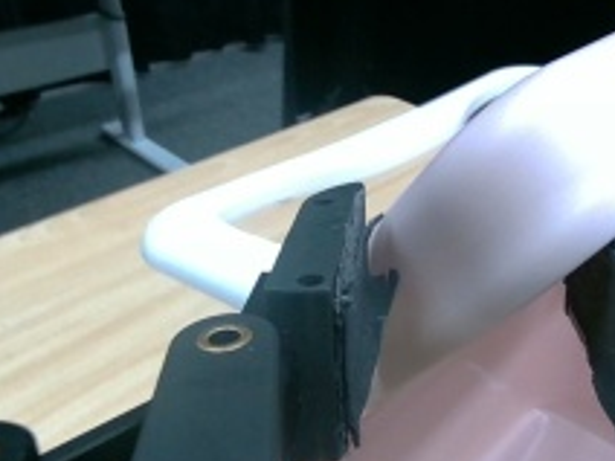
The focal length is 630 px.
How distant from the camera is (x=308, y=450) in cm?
8.4

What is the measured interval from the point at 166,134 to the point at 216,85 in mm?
417

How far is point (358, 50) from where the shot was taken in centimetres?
153.9

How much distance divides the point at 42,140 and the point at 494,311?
205.7 centimetres

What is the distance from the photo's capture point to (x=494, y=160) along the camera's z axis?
0.282 ft

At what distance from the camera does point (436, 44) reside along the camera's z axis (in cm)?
138.6

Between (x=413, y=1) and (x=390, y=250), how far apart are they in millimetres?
1412

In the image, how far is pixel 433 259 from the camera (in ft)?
0.307

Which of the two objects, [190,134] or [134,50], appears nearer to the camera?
[190,134]

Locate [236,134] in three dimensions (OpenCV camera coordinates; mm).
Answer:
(-207, -294, 2014)

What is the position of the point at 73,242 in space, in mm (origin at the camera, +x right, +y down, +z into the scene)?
(-174, 9, 519)

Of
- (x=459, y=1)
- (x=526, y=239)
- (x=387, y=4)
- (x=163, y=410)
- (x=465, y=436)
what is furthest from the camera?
(x=387, y=4)

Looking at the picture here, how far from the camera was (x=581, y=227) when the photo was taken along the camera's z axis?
0.082 meters

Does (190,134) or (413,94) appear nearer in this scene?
(413,94)

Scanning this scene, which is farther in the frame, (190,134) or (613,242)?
(190,134)

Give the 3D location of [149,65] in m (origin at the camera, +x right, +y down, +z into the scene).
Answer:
(-0.548, -0.590, 2.393)

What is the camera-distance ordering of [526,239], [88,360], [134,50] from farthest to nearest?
[134,50], [88,360], [526,239]

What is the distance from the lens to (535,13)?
1.161 meters

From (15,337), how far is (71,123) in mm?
1763

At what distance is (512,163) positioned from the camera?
0.085 metres

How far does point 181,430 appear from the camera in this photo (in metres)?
0.061

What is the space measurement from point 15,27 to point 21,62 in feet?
1.364

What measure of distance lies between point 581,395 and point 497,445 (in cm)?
5.9
